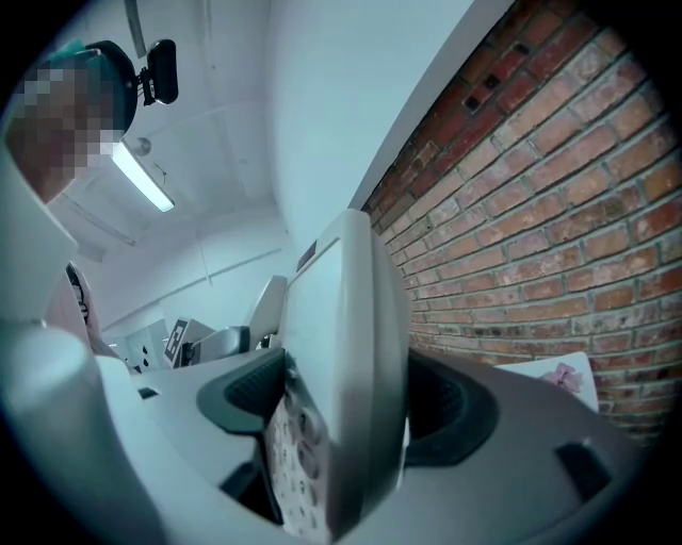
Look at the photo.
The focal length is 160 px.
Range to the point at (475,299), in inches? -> 16 in.
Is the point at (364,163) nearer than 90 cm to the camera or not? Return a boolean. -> True
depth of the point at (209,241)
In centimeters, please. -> 218 cm.
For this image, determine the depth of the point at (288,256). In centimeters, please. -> 240 cm.
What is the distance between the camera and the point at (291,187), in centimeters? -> 131 cm.
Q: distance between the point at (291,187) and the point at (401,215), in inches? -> 44 in.
